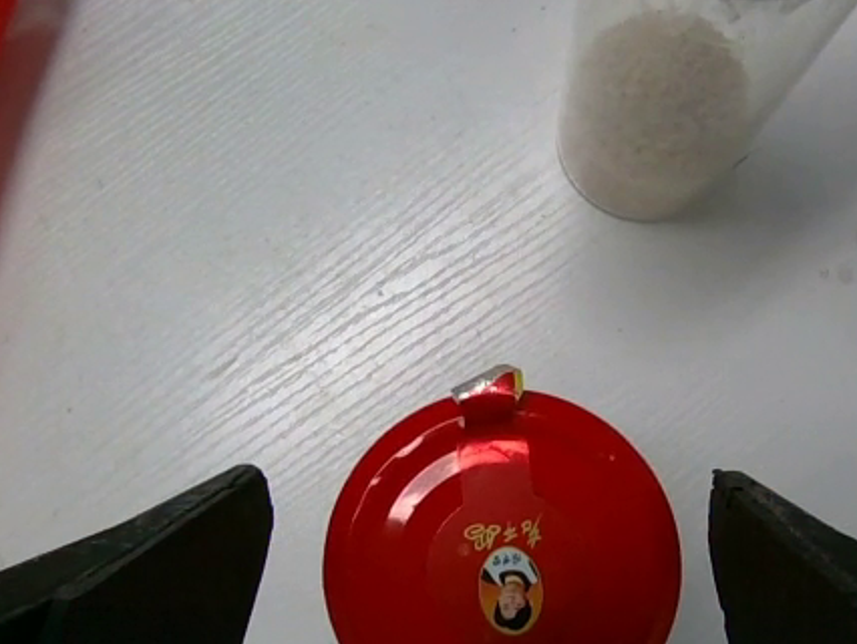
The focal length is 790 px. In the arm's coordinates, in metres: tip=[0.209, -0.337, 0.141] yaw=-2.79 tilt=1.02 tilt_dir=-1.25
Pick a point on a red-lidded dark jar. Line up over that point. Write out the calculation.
Red-lidded dark jar: at (503, 566)
Where the gripper would land: (485, 486)
Error right in the picture ≈ 0.003 m
Error up in the picture ≈ -0.014 m
Picture right, in the arm's axes = (cos(yaw), sin(yaw)) = (cos(-2.79), sin(-2.79)) = (-0.939, -0.344)
Picture up, in the arm's axes = (-sin(yaw), cos(yaw)) = (0.344, -0.939)
Move = error right × picture right + error up × picture up = 0.003 × (-0.939, -0.344) + (-0.014) × (0.344, -0.939) = (-0.008, 0.012) m
New position = tip + move = (0.209, -0.337) + (-0.008, 0.012) = (0.201, -0.325) m
Length of the move = √((-0.008)² + 0.012²) = 0.014 m
Lined up to begin with (within 0.02 m)? 0.014 < 0.02, so yes
